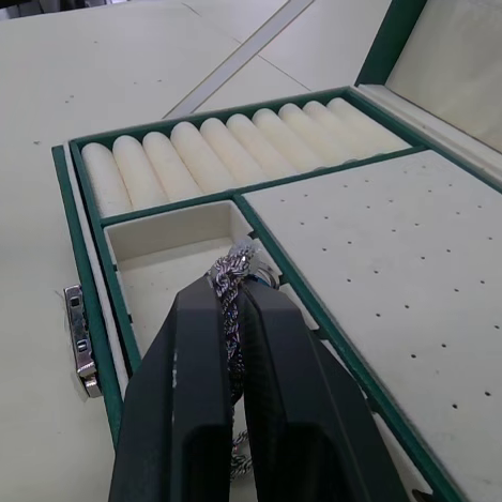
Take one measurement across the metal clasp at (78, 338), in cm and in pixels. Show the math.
Actual span ≈ 3.6 cm
Edges: (69, 287), (89, 397)
Span in pixels = √((89 - 69)² + (397 - 287)²) = 112 px
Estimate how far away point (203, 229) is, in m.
0.165
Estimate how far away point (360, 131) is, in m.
0.201
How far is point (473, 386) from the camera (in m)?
0.103
